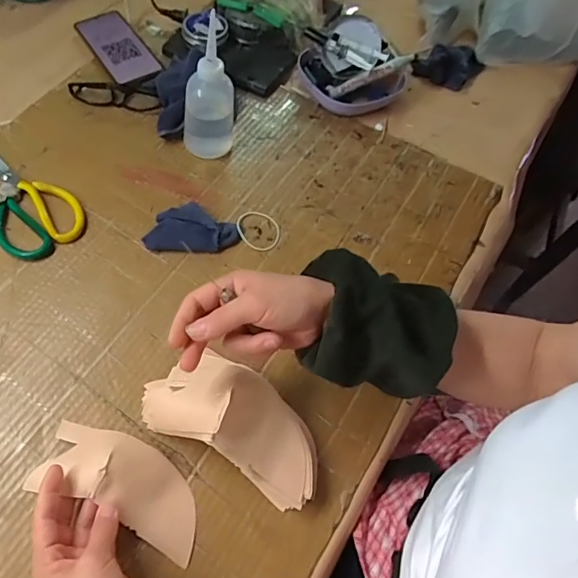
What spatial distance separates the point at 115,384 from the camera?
0.45 m

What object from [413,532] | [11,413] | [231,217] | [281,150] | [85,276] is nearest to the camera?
[413,532]

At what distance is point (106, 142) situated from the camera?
24.07 inches

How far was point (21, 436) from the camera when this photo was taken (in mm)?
408

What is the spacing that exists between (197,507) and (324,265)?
9.69 inches

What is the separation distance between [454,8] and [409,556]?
0.77 meters

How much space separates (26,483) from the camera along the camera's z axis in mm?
388

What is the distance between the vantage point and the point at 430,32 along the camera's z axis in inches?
32.10

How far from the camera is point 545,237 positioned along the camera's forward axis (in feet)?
4.84

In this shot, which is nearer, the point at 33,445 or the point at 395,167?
the point at 33,445

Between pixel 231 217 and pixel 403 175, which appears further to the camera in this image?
pixel 403 175

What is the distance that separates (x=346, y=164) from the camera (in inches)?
25.84

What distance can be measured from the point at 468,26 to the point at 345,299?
27.17 inches

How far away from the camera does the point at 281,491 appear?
40.9 centimetres

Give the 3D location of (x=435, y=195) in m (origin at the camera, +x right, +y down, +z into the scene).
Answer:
(0.183, -0.121, 0.653)

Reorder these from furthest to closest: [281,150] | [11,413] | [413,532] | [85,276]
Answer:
[281,150]
[85,276]
[11,413]
[413,532]

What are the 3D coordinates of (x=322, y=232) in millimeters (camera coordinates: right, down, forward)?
(37, -70, 598)

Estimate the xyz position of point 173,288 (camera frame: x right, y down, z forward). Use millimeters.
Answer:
(-133, 0, 516)

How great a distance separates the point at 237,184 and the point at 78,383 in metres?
0.32

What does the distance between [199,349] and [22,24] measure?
2.203 feet

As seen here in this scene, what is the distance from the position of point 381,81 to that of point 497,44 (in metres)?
0.25

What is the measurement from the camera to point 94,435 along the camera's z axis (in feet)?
1.36

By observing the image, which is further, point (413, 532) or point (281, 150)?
point (281, 150)
